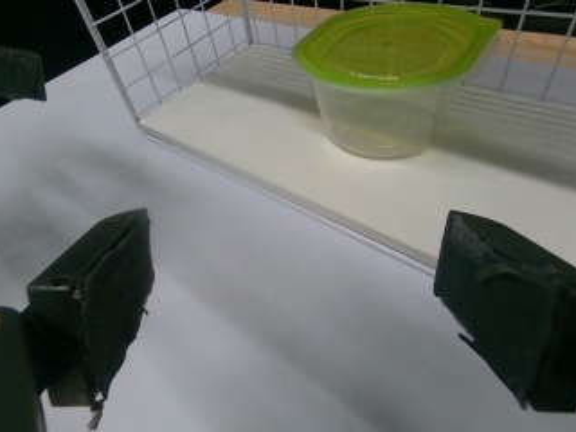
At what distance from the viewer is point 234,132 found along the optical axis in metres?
0.30

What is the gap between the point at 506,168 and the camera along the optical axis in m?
0.24

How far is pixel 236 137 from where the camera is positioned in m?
0.29

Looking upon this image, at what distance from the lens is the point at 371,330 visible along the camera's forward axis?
0.20m

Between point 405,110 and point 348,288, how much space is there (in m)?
0.10

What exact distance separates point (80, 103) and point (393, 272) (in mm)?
367

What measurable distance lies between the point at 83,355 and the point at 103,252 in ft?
0.06

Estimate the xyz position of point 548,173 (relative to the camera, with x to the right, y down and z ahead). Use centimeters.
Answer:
(14.4, -2.4, 22.9)

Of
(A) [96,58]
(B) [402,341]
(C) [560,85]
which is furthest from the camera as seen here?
(A) [96,58]

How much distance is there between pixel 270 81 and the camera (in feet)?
1.12

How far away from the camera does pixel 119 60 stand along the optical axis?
460 millimetres

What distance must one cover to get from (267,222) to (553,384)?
7.56 inches

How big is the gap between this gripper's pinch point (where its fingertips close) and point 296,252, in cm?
12.0

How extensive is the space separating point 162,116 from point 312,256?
19.2 centimetres

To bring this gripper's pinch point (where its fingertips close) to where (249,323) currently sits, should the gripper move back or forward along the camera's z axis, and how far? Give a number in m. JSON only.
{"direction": "forward", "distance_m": 0.092}

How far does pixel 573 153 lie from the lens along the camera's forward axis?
0.779 feet

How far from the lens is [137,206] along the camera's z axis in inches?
10.90

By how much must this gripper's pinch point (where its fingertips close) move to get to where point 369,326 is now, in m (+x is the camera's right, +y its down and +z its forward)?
(0.041, 0.048, 0.083)

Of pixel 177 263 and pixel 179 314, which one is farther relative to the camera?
pixel 177 263

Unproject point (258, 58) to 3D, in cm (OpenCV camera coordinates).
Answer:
(-2.9, -15.1, 37.4)

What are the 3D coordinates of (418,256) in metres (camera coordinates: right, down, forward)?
(0.067, 0.021, 0.210)

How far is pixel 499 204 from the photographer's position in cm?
22.0

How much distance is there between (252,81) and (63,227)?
0.649 ft

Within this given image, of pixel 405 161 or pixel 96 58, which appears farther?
pixel 96 58

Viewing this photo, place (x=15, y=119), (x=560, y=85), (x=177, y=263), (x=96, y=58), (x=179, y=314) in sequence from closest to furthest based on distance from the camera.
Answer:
(x=179, y=314), (x=177, y=263), (x=560, y=85), (x=15, y=119), (x=96, y=58)

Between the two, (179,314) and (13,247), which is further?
(13,247)

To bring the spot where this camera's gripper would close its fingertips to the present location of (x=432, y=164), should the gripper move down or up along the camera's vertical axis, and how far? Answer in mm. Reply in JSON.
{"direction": "up", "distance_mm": 38}
